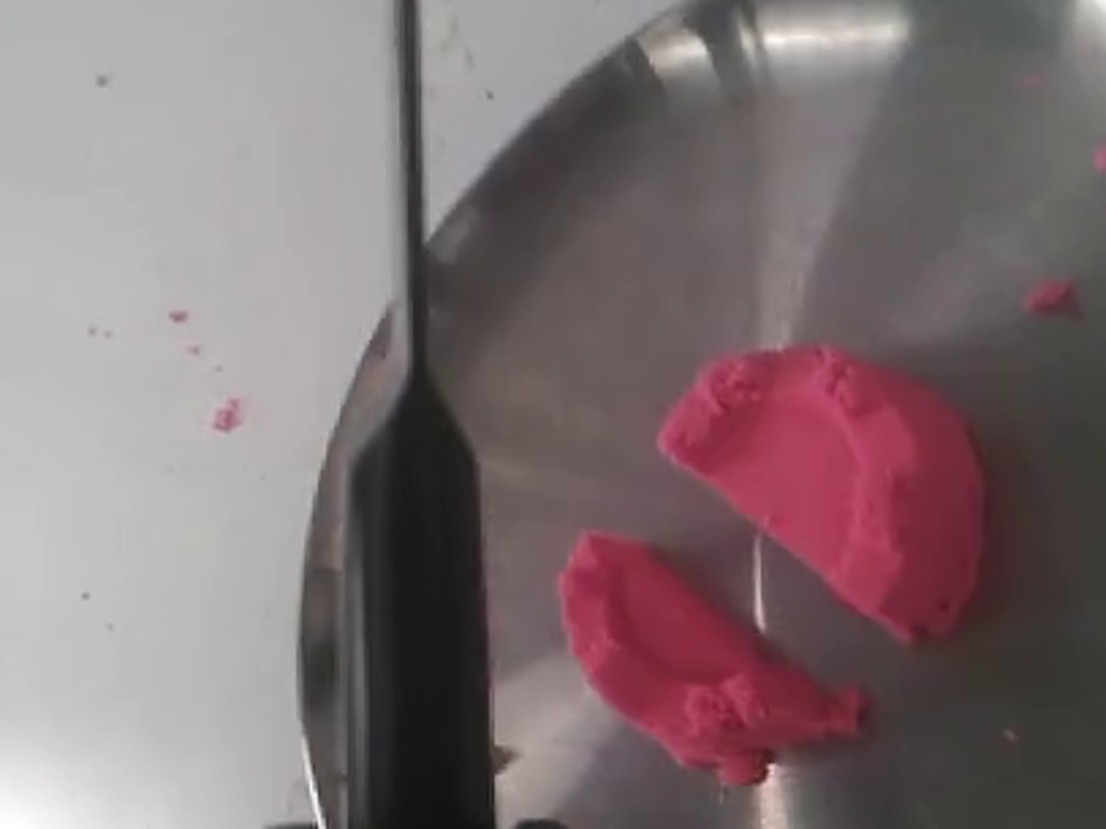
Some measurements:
**Question:** camera to the pink dough located at (841, 455) distance pls
In cm, please. Format: JSON
**Answer:** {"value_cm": 26.4}

**Question:** Work out how long the pink dough located at (841, 455) is. In cm, please. Format: JSON
**Answer:** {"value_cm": 6.9}

**Question:** I need the width of the pink dough located at (841, 455). In cm, please. Format: JSON
**Answer:** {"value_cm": 4.0}

